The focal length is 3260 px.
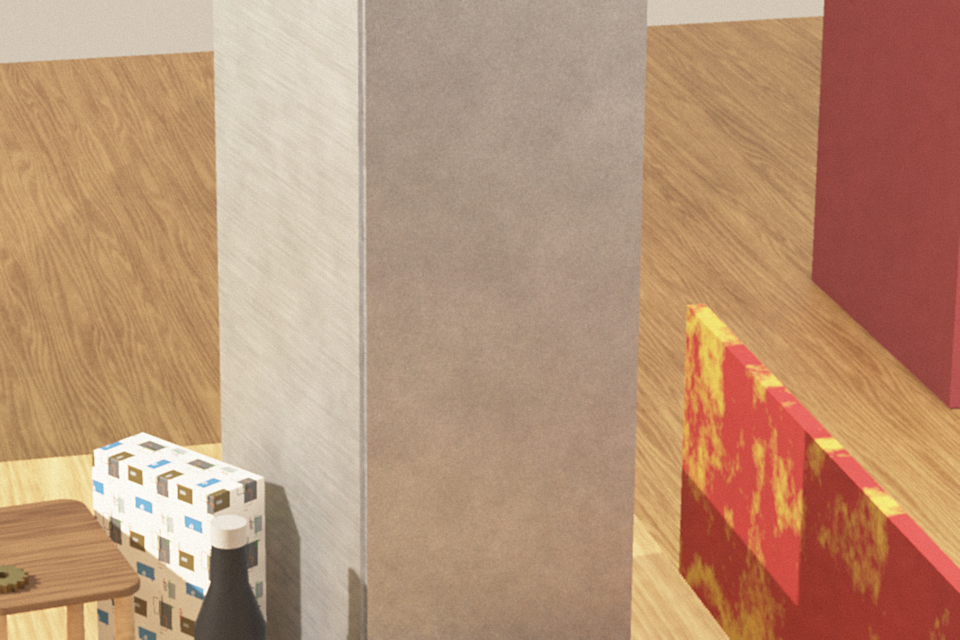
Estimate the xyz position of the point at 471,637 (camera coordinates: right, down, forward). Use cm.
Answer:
(-0.7, 26.6, 272.7)

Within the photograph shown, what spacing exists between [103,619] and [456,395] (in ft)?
1.49

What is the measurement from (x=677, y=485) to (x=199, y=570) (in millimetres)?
2249

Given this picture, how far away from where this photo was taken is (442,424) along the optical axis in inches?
104.32

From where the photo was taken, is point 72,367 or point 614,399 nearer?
point 614,399

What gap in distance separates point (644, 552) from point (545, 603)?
17.07 inches

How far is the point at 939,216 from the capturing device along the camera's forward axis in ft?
17.25

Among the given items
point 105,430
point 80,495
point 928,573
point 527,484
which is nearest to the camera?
point 527,484

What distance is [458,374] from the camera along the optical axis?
2.64 m

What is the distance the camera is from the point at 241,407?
287.5 centimetres

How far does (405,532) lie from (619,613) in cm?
22.9

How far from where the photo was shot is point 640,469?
16.515 ft

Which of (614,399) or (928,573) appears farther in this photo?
(928,573)

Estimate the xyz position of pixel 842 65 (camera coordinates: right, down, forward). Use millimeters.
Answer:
(627, -440, 5637)

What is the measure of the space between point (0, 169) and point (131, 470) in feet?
12.29

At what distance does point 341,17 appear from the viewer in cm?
254.0

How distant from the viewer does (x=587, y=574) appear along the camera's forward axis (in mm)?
2758

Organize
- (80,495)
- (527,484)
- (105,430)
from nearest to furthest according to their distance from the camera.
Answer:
1. (527,484)
2. (80,495)
3. (105,430)

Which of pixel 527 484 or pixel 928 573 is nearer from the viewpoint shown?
pixel 527 484

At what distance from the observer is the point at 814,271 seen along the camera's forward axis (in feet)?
19.21

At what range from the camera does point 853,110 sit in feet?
18.38

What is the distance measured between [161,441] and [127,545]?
0.318 ft

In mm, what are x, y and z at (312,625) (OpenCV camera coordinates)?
(-143, 261, 2787)
